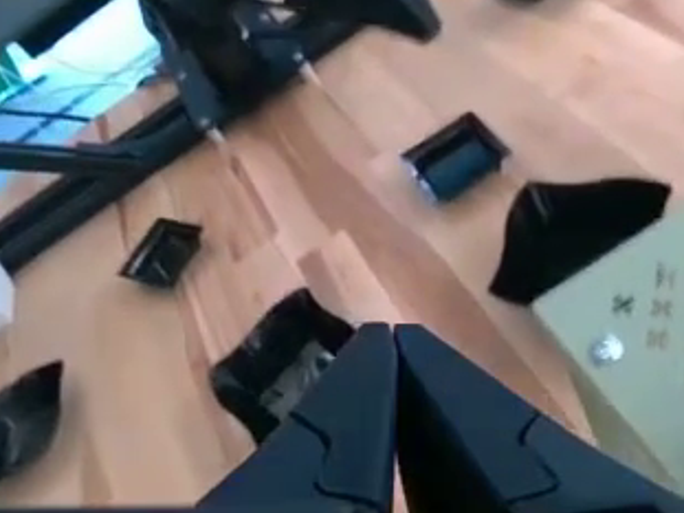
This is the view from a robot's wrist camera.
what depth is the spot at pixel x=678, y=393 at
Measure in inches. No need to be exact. 8 inches
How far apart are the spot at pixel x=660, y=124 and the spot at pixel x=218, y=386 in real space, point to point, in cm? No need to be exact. 33 centimeters
